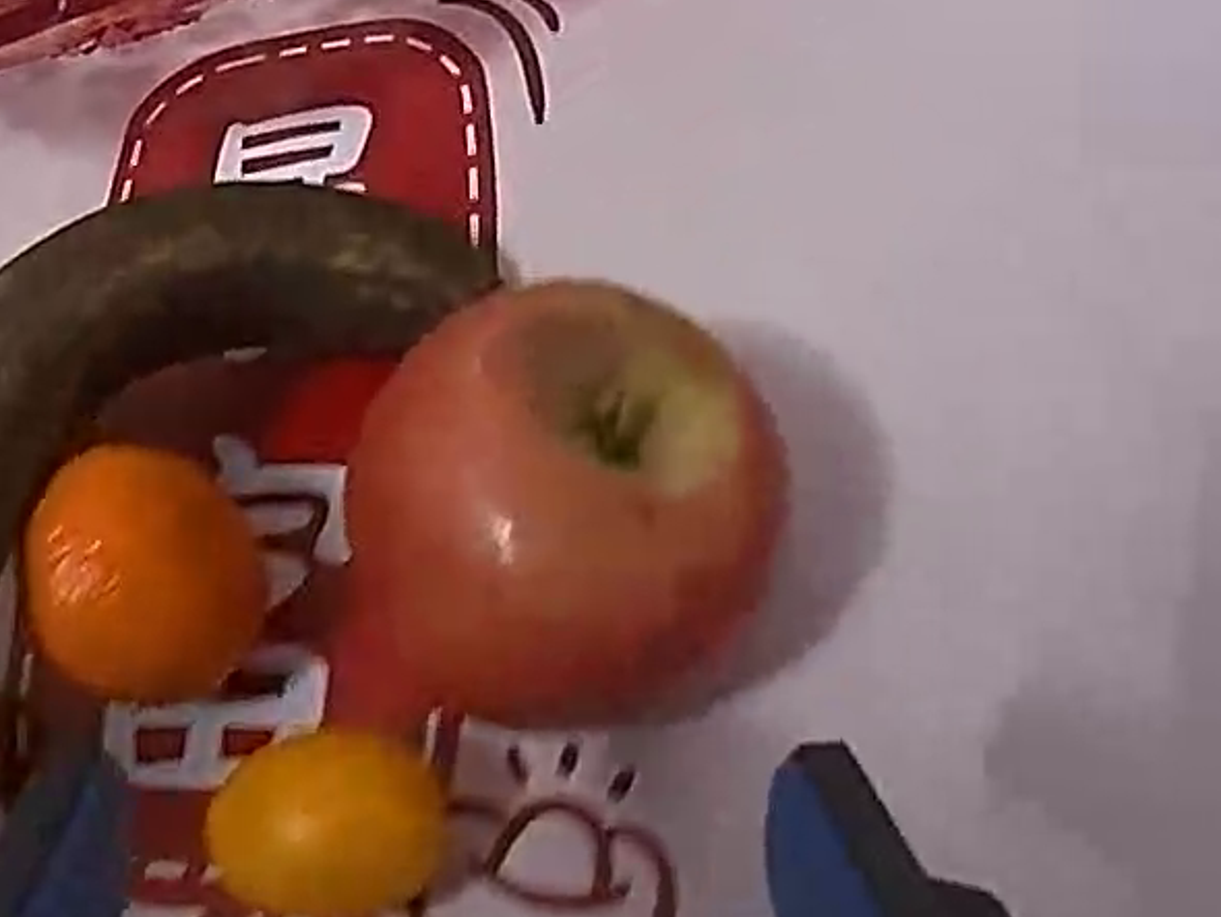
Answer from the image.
<question>With the gripper opened to 4cm, will the red apple fit between the fingers?</question>
<answer>No.</answer>
<question>With the gripper opened to 5.2cm, will the small orange located at (137, 574) fit between the fingers?</question>
<answer>Yes.</answer>
<question>What's nearer the camera in this picture, the red apple or the small orange located at (137, 574)?</question>
<answer>The red apple.</answer>
